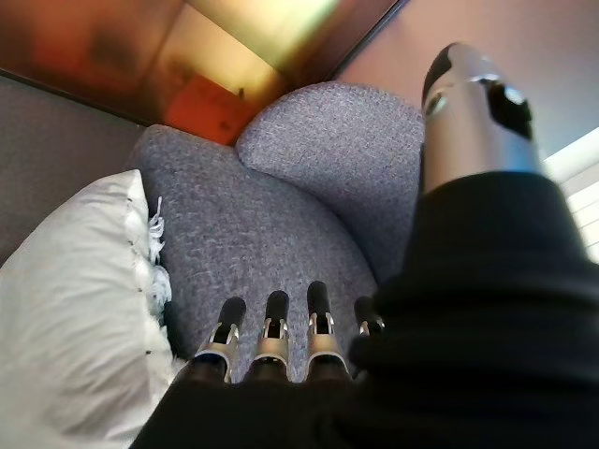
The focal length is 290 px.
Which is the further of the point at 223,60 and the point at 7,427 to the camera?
the point at 223,60

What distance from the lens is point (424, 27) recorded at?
1018mm

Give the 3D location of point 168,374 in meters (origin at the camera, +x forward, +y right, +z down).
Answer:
(0.351, -0.157, 0.179)

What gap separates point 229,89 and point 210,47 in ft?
0.56

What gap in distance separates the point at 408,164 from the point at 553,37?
522mm

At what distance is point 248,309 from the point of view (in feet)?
1.45

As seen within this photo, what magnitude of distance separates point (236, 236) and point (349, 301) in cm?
30.7

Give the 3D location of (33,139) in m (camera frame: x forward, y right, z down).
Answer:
(0.781, -0.718, -0.241)

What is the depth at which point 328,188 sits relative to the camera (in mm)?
830

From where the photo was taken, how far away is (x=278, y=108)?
2.056 ft

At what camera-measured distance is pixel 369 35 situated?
1.14 metres

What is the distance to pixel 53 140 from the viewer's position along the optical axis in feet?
2.70

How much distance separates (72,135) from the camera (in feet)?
2.86

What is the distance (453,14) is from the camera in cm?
95.6

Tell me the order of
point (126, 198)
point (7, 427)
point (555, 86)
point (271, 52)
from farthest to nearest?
point (271, 52)
point (555, 86)
point (126, 198)
point (7, 427)

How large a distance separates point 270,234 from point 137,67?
815 millimetres

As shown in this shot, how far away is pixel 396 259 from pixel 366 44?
2.921ft

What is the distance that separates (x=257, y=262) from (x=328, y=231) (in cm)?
31.4

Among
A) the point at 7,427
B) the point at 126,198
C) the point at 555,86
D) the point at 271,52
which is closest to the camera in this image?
the point at 7,427

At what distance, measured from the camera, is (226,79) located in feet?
3.58

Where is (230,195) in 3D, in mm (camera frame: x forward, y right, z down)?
(556, -128, -65)

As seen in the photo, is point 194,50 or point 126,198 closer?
point 126,198

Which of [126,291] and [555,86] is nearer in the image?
[126,291]
